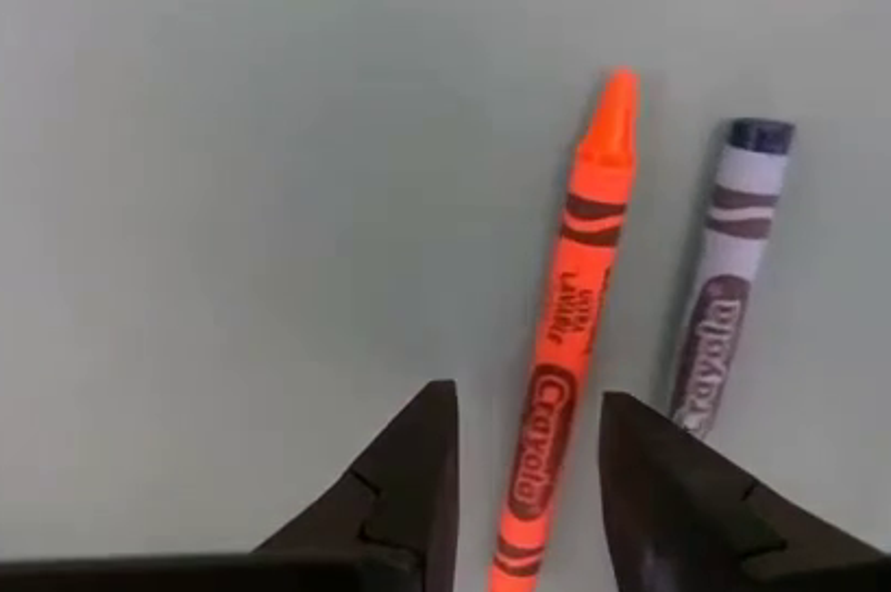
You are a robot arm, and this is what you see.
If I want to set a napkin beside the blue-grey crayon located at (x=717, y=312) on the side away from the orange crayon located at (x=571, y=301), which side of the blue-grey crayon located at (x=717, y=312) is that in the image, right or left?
Right
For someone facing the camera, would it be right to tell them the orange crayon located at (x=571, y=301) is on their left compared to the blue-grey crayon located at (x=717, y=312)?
No
